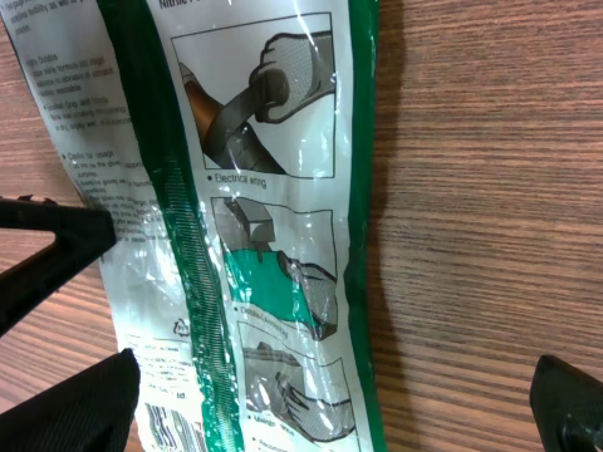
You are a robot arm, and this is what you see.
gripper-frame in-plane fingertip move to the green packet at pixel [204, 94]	36 mm to the left and 57 mm up
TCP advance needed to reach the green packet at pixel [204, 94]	45 mm
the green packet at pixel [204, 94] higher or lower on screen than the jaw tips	higher
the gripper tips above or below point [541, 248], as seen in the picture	below
